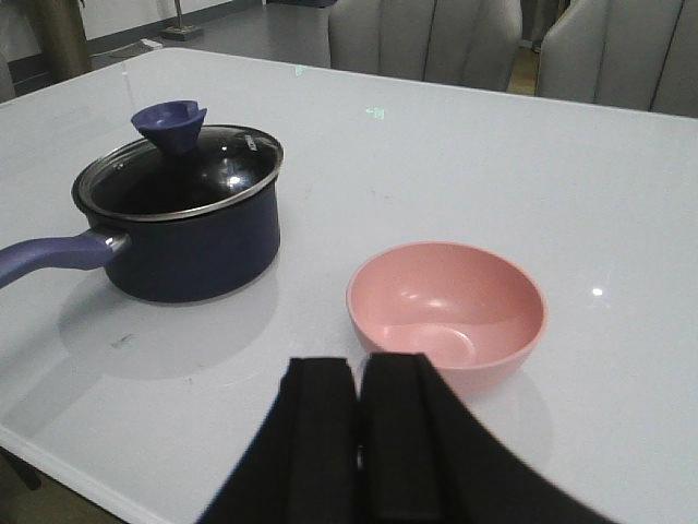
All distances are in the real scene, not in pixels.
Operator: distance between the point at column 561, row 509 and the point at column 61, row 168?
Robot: 73.2 centimetres
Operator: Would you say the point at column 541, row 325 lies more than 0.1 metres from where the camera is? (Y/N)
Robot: Y
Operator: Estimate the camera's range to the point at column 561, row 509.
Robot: Estimated at 6.7 centimetres.
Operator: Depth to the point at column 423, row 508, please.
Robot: That's 7.0 centimetres.
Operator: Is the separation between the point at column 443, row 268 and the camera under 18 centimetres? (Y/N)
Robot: N
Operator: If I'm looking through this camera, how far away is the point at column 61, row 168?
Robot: Estimated at 67.7 centimetres.
